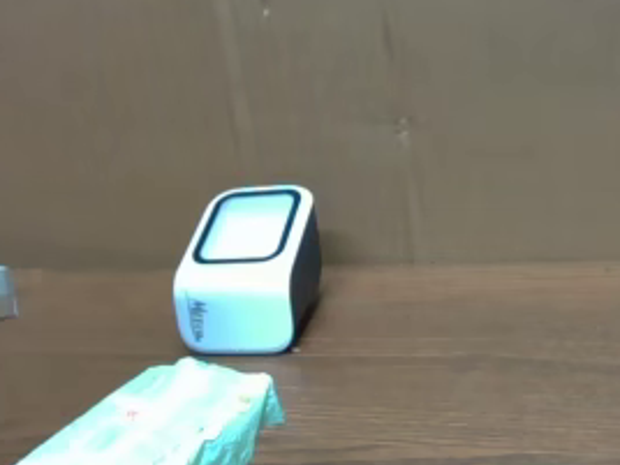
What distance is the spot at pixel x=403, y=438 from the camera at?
418 mm
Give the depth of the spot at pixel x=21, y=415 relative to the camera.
518 mm
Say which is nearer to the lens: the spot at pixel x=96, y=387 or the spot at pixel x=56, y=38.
The spot at pixel x=96, y=387
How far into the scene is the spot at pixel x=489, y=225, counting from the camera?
615 mm
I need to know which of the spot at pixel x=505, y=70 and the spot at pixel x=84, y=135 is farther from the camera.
The spot at pixel x=84, y=135
